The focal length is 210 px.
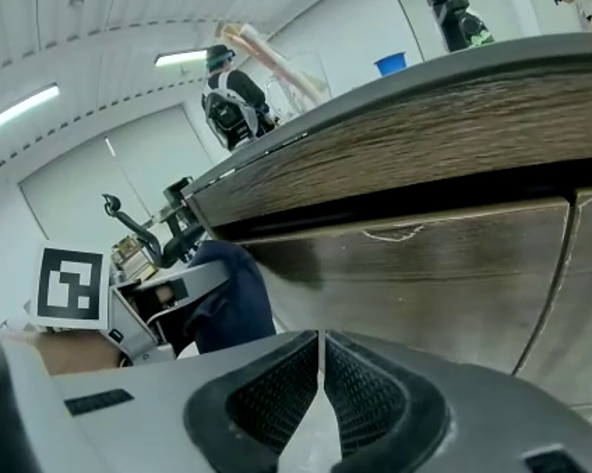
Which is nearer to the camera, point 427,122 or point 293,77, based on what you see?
point 427,122

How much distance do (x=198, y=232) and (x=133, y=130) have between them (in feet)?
11.313

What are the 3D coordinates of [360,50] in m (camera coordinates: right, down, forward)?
(0.923, -2.860, 2.489)

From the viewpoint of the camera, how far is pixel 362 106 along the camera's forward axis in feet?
0.348

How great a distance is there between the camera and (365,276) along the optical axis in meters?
0.194

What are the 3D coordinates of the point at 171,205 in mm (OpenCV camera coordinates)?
(-2282, -537, 3606)

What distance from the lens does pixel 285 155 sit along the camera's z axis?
156mm

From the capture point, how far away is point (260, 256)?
0.877 ft

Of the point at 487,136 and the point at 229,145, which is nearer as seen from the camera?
the point at 487,136

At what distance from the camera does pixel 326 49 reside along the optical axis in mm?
2739

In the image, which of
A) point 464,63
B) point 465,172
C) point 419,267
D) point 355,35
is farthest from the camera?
point 355,35

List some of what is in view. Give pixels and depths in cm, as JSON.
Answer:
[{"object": "cabinet doors", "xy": [460, 278], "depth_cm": 13.9}]

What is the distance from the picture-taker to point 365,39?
235.3 centimetres

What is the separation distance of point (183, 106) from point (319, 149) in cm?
541.6

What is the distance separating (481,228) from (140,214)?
4.643 meters

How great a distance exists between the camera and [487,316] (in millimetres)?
143

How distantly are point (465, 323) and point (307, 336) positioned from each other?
0.573ft

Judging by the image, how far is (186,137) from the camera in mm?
4156
